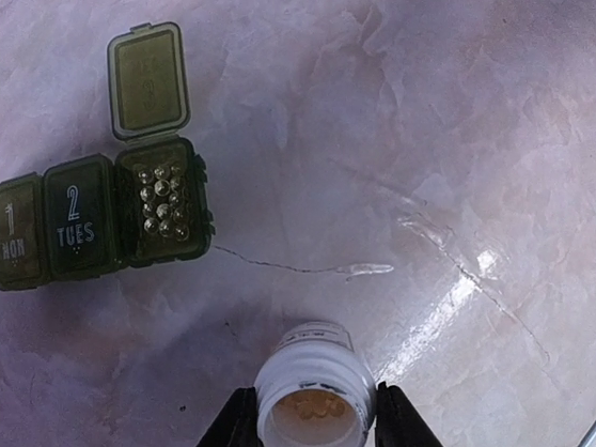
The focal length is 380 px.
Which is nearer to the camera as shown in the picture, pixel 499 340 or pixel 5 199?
pixel 5 199

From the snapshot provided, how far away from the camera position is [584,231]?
0.139 metres

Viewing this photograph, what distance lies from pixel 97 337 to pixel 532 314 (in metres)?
0.178

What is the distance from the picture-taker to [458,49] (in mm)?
147

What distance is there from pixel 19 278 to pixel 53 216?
1.09 inches

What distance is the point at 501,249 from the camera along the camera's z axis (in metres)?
0.138

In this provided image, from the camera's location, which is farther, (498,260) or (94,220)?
(498,260)

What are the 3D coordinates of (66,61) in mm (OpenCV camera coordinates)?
(-109, -75, 143)

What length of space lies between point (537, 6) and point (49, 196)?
24.6 centimetres

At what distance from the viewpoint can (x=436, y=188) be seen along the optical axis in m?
0.140

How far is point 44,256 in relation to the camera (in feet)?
0.363

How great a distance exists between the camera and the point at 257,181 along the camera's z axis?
139 mm

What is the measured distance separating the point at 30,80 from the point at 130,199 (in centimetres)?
9.8

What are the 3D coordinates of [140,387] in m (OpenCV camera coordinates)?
(-0.062, 0.064, 0.129)

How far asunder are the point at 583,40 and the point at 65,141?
27.0 cm

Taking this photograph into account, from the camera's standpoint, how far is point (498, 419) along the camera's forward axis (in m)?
0.130

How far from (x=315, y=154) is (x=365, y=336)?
0.230 feet

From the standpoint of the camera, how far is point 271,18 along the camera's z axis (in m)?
0.147

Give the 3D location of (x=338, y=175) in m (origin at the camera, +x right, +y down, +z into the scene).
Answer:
(0.015, -0.018, 0.139)

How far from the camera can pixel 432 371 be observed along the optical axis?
0.433ft

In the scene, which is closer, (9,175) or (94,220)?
(94,220)
